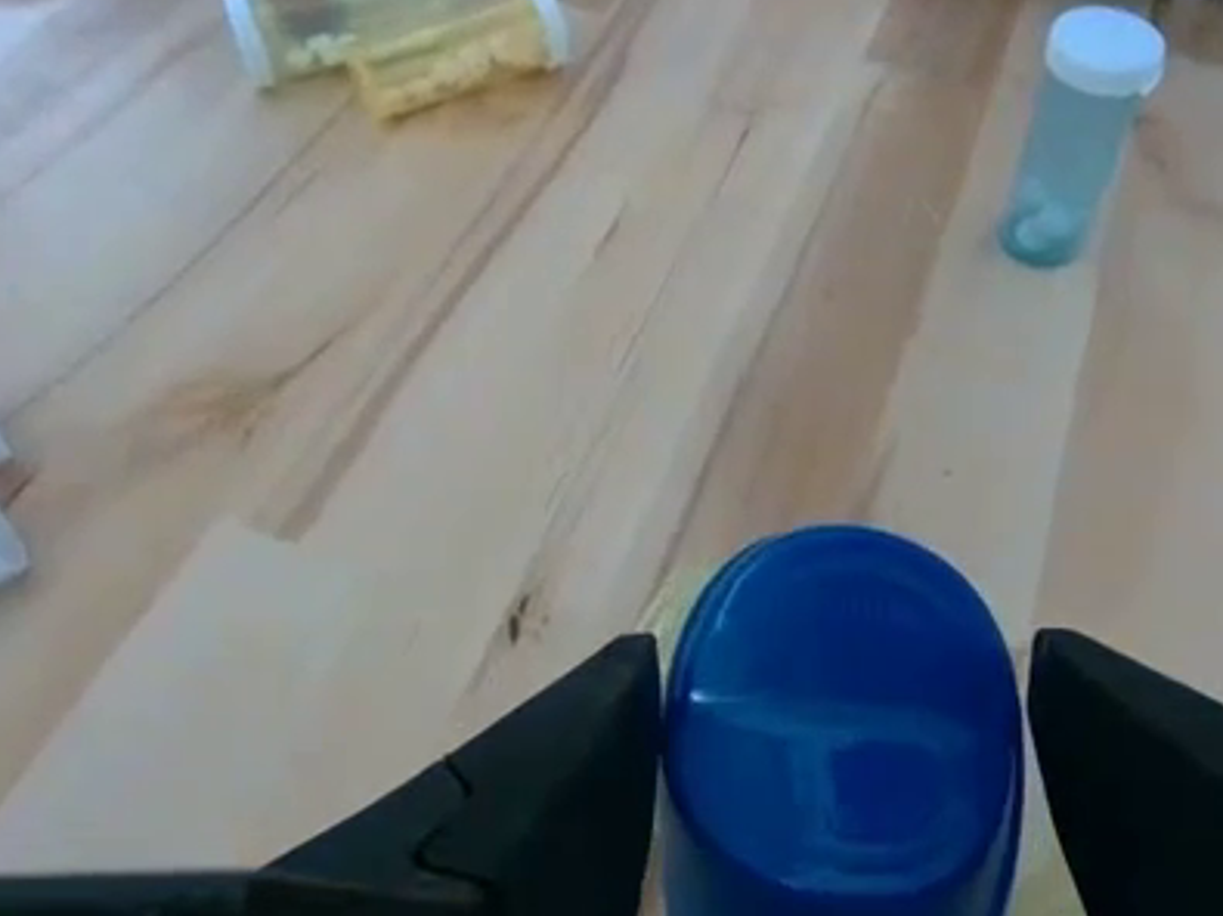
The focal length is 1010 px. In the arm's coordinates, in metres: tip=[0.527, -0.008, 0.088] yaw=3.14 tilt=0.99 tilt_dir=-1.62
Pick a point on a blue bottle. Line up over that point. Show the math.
Blue bottle: pixel (840, 750)
Spot straight below the gripper: (846, 679)
Gap right in the picture ≈ -0.001 m
Gap up in the picture ≈ -0.010 m
Picture right, in the arm's axes = (cos(yaw), sin(yaw)) = (cos(3.14), sin(3.14)) = (-1.000, 0.002)
Picture up, in the arm's axes = (-sin(yaw), cos(yaw)) = (-0.002, -1.000)
Move = gap right × picture right + gap up × picture up = -0.001 × (-1.000, 0.002) + (-0.010) × (-0.002, -1.000) = (0.001, 0.010) m
New position = tip + move = (0.527, -0.008) + (0.001, 0.010) = (0.528, 0.002) m
Distance to move = √(0.001² + 0.010²) = 0.010 m
Lined up to begin with (within 0.02 m)? 0.010 < 0.02, so yes
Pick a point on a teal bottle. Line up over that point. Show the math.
Teal bottle: pixel (1069, 140)
Spot straight below the gripper: (846, 679)
Gap right in the picture ≈ 0.071 m
Gap up in the picture ≈ 0.168 m
Picture right, in the arm's axes = (cos(yaw), sin(yaw)) = (cos(3.14), sin(3.14)) = (-1.000, 0.002)
Picture up, in the arm's axes = (-sin(yaw), cos(yaw)) = (-0.002, -1.000)
Move = gap right × picture right + gap up × picture up = 0.071 × (-1.000, 0.002) + 0.168 × (-0.002, -1.000) = (-0.071, -0.168) m
New position = tip + move = (0.527, -0.008) + (-0.071, -0.168) = (0.456, -0.176) m
Distance to move = √((-0.071)² + (-0.168)²) = 0.182 m
Lined up to begin with (within 0.02 m)? 0.182 ≥ 0.02, so no
